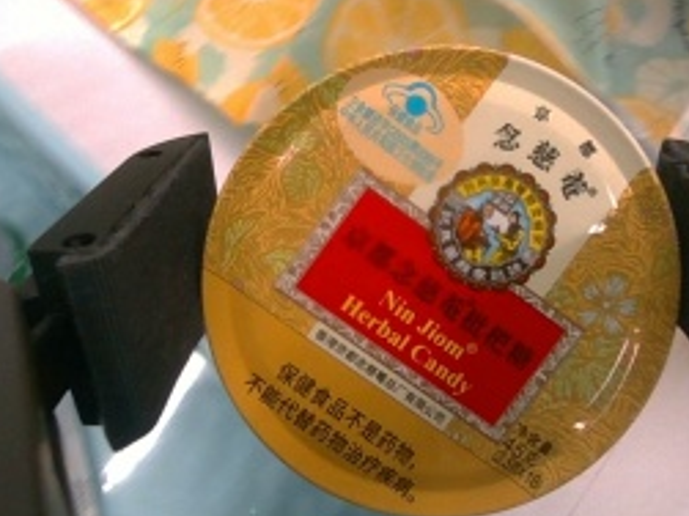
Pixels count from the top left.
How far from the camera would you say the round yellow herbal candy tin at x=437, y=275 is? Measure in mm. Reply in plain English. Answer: The camera's distance to the round yellow herbal candy tin at x=437, y=275 comes out to 78 millimeters.
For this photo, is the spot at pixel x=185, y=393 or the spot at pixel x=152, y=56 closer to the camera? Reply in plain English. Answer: The nearer to the camera, of the spot at pixel x=185, y=393 and the spot at pixel x=152, y=56, is the spot at pixel x=185, y=393.
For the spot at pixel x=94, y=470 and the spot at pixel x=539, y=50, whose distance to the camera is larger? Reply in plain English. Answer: Comparing the spot at pixel x=539, y=50 and the spot at pixel x=94, y=470, the more distant object is the spot at pixel x=539, y=50.
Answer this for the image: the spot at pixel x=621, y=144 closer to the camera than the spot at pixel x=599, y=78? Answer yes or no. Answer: yes
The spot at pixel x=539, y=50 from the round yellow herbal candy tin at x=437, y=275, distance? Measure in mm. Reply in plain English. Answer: The straight-line distance between the spot at pixel x=539, y=50 and the round yellow herbal candy tin at x=437, y=275 is 232 millimeters.
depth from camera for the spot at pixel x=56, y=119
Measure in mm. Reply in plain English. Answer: Seen from the camera, the spot at pixel x=56, y=119 lies at a depth of 245 millimeters.
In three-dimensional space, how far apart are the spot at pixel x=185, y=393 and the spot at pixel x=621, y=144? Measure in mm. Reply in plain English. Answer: A string stretched from the spot at pixel x=185, y=393 to the spot at pixel x=621, y=144 would measure 176 millimeters.
